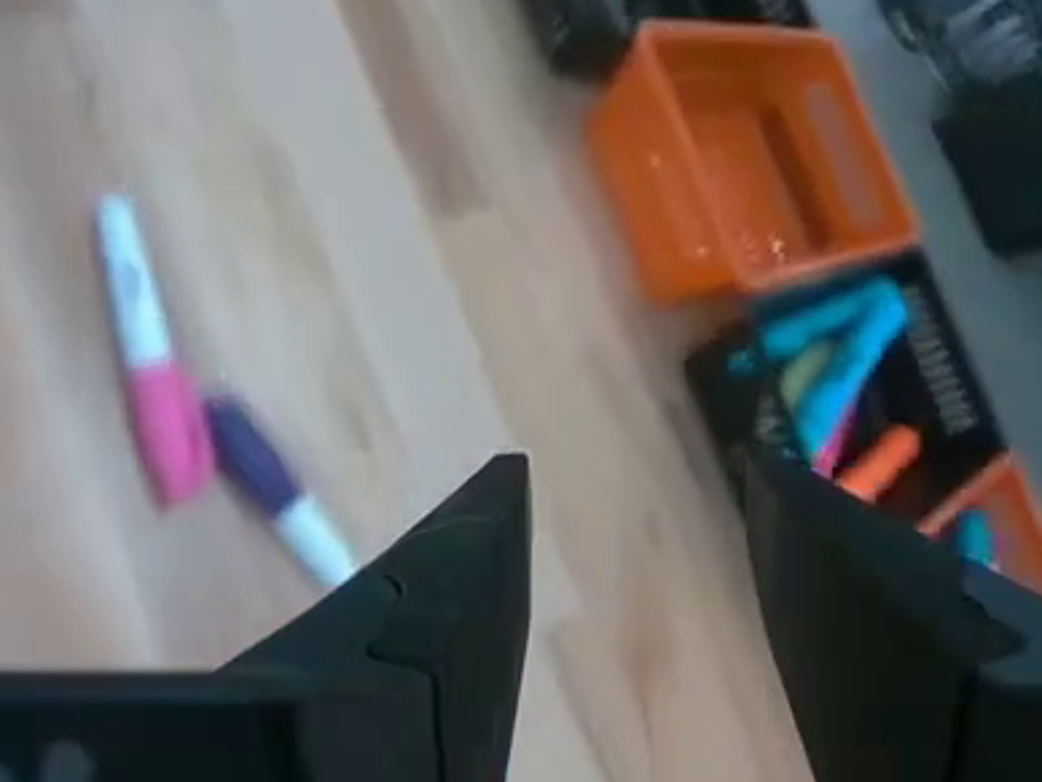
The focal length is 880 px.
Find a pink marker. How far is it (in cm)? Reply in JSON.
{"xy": [173, 444], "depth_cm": 23.0}
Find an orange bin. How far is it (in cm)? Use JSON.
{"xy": [734, 143], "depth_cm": 44.8}
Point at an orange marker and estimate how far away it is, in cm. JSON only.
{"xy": [879, 471], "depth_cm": 39.8}
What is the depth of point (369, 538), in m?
0.266
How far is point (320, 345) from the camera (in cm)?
27.8
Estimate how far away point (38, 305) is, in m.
0.232
